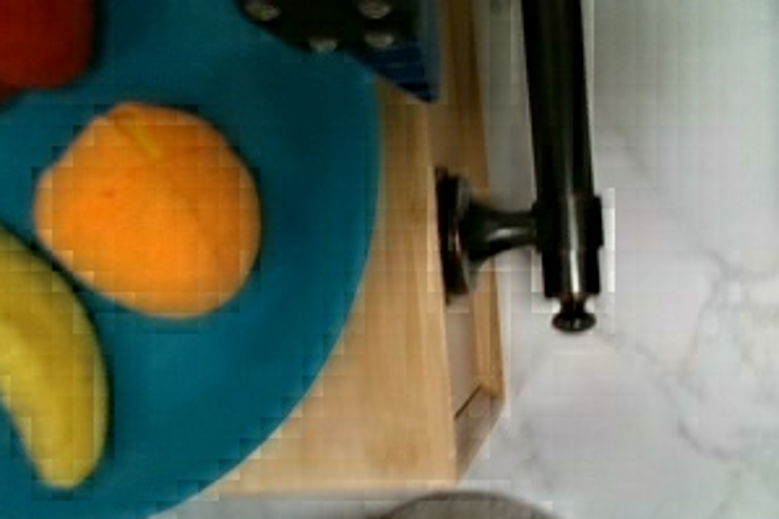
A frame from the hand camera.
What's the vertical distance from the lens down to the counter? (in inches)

about 15.0 inches

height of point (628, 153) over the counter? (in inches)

about 0.0 inches

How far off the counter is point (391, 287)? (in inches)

about 5.2 inches

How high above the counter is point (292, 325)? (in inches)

about 5.8 inches

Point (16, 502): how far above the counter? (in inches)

about 6.0 inches

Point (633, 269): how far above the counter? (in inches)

about 0.0 inches

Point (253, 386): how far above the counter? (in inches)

about 5.8 inches

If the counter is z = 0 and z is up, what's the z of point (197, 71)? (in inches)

about 5.4 inches

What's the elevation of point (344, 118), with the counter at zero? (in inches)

about 5.9 inches

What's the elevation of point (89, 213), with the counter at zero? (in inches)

about 7.4 inches

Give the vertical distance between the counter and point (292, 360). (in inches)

about 5.9 inches

